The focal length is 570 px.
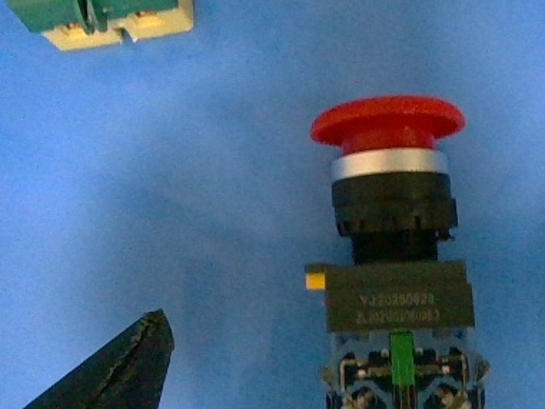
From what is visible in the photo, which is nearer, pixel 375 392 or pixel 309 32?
pixel 375 392

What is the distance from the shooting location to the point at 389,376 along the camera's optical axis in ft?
0.418

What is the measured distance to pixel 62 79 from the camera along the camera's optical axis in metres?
0.193

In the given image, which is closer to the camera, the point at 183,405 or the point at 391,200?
the point at 391,200

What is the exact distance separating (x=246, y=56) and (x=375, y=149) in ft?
0.206

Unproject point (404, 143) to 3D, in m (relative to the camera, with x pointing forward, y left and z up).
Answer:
(0.139, -0.033, 0.015)

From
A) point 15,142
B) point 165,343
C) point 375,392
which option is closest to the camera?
point 165,343

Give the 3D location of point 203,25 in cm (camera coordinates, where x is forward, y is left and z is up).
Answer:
(18.6, 2.2, 5.7)

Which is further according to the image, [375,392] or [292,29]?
[292,29]

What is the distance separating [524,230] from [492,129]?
31 mm

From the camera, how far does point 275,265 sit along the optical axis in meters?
0.167

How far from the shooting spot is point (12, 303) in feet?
0.600

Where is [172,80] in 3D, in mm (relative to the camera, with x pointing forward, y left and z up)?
(184, 31, 39)

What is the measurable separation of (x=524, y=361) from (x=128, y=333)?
109 mm

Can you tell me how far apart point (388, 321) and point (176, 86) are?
10.1cm

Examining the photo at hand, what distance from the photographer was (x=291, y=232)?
168mm

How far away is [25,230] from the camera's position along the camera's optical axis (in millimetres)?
186

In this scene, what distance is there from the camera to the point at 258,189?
0.565 ft

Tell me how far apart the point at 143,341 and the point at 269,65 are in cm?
11.0

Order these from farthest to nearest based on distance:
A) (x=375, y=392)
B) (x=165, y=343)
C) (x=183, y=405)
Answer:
1. (x=183, y=405)
2. (x=375, y=392)
3. (x=165, y=343)

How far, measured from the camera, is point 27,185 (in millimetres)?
189

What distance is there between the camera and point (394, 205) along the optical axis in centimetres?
13.6

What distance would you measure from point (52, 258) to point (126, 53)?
6.8 centimetres
